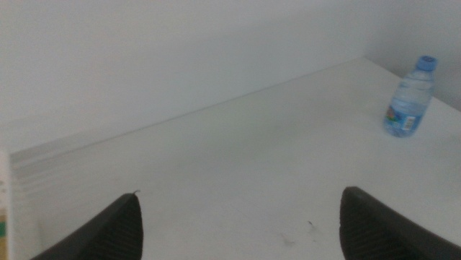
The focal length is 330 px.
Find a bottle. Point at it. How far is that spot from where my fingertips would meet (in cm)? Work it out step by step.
Where the fingertips would meet: at (244, 209), depth ~ 11.9 cm
Bottle: at (408, 97), depth ~ 59.4 cm
Forward = object depth - fingertip depth = 59.4 - 11.9 = 47.5 cm
Right of the fingertips ~ 31.3 cm
Down from the fingertips ~ -8.9 cm
Distance = sqrt(forward**2 + right**2 + down**2) = sqrt(47.5**2 + 31.3**2 + (-8.9)**2) = 57.6 cm
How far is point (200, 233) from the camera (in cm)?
50.1
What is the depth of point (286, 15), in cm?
68.9
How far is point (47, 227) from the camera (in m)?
0.518
